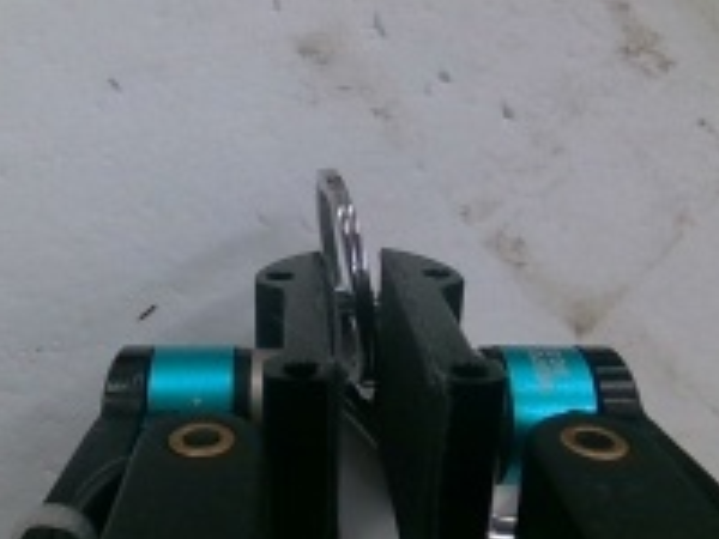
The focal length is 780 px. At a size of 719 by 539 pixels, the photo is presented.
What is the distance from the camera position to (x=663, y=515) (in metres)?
0.064

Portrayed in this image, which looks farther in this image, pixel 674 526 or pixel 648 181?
pixel 648 181

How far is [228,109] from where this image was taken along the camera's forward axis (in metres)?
0.138

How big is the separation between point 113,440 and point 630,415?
0.179 feet

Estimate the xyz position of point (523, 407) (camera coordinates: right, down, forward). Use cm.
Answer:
(1.7, 1.5, 8.4)

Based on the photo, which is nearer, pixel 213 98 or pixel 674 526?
pixel 674 526

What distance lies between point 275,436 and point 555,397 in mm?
30

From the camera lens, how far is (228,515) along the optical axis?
61 mm

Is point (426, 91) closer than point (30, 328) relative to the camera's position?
No

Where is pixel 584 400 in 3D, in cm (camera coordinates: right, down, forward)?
(2.4, 1.4, 8.5)

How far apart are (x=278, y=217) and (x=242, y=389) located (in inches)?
2.12

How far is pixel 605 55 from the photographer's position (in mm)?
176

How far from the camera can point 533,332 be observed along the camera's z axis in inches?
5.35

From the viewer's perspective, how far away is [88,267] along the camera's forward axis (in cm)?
11.6

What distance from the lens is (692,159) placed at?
16.9 centimetres

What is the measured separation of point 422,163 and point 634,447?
8.2 centimetres

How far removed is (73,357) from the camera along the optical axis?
0.109 meters

